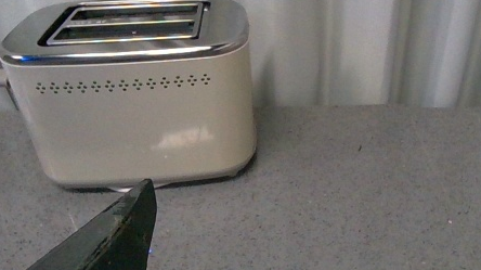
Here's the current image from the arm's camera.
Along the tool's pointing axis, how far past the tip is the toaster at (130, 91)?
298 mm
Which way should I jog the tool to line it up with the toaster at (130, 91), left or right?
left
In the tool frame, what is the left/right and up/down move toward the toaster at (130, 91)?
left: 167 mm, down: 144 mm
